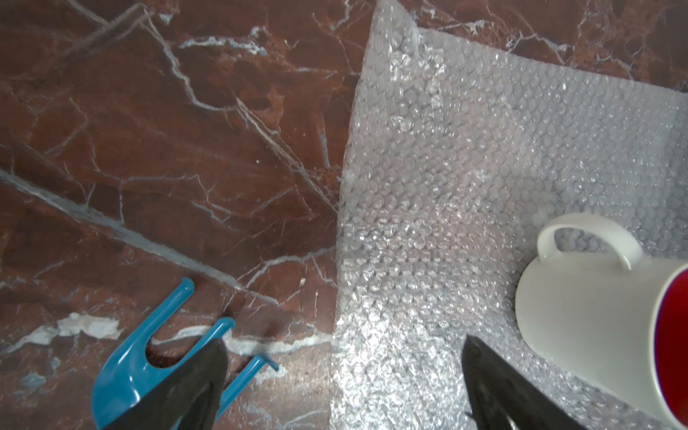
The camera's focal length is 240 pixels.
Does aligning the hand with the blue hand rake at (128, 374) involve moving right? Write 1 for yes and 0 for no.
0

would 2.8 centimetres of forward travel leave the gripper short of the mug at (595, 316)
Write 1 for yes and 0 for no.
1

How far forward is the blue hand rake at (128, 374), measured from the fingertips along where the gripper points?
2.2 centimetres

Up or down relative to the camera picture to get the arm pointing at the blue hand rake at (128, 374)?
down

